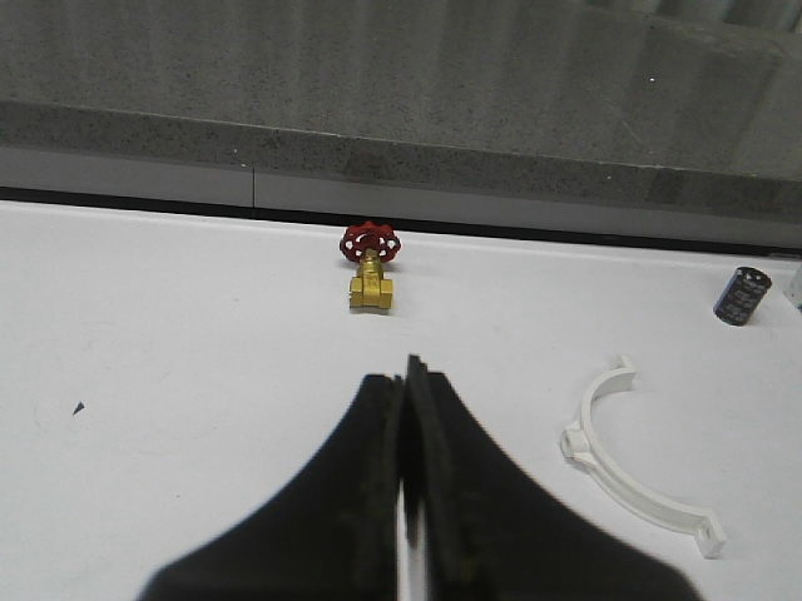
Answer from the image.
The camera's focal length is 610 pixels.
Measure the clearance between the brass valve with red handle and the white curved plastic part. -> 0.159m.
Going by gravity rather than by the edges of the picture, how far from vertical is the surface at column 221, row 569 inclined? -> 51°.
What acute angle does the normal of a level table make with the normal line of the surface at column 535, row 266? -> 0°.
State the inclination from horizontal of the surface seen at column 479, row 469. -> 32°.
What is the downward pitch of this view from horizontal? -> 40°.
